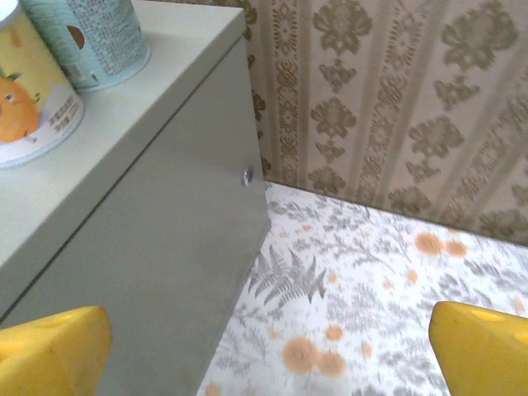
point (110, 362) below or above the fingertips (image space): below
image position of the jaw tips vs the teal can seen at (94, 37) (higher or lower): lower
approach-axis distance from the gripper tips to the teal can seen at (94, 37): 5.8 in
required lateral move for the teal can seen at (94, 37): left
